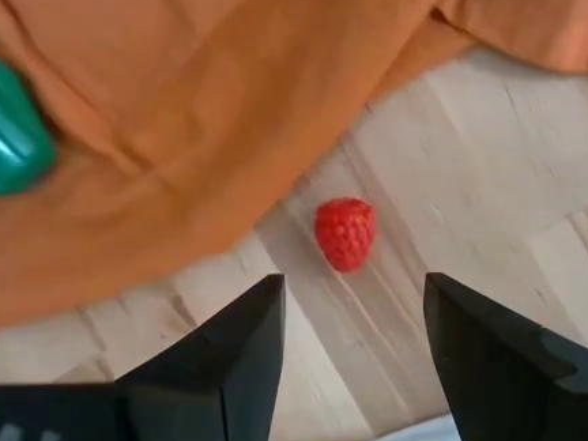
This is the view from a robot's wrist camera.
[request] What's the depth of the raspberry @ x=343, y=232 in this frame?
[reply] 15.6 cm.
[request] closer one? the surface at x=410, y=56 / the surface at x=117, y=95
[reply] The surface at x=410, y=56.
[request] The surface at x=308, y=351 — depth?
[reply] 18.2 cm.
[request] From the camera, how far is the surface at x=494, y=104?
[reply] 15.9 cm.
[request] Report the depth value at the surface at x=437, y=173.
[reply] 16.5 cm.
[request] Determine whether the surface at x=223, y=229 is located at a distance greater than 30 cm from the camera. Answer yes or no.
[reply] No.
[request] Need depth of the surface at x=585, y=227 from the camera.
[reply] 15.4 cm.
